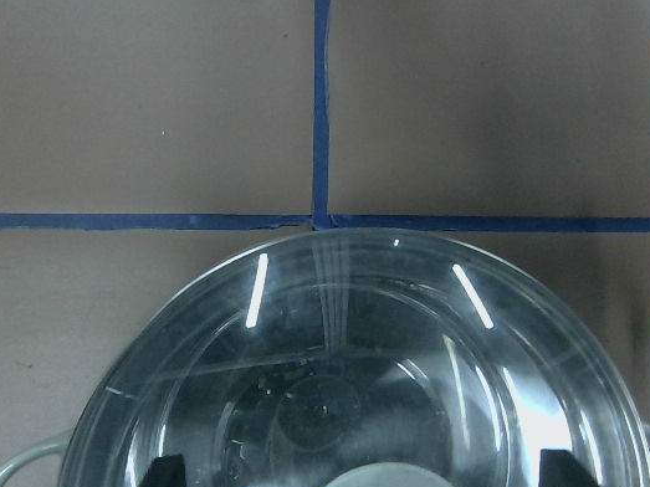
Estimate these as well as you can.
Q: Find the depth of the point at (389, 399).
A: It's about 0.326 m away.
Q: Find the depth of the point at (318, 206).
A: It's about 0.362 m away.
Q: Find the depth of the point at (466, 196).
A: It's about 0.373 m away.
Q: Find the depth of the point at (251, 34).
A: It's about 0.360 m away.
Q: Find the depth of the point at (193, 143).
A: It's about 0.353 m away.
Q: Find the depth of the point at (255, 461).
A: It's about 0.316 m away.
